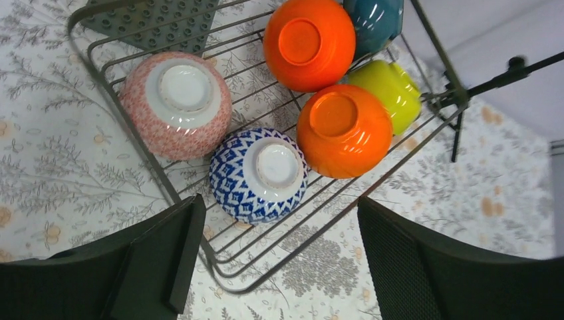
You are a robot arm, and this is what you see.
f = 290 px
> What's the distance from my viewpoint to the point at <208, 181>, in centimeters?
From where the picture was taken, the point at <208, 181> is about 33.9 centimeters away.
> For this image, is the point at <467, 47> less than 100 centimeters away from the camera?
yes
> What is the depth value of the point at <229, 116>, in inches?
The distance between the lens and the point at <229, 116> is 12.0 inches.
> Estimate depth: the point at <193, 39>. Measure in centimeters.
The camera sees the point at <193, 39> at a depth of 35.2 centimeters.
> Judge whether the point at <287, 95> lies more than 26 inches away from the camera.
no
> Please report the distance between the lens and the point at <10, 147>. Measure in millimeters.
The distance between the lens and the point at <10, 147> is 265 millimeters.
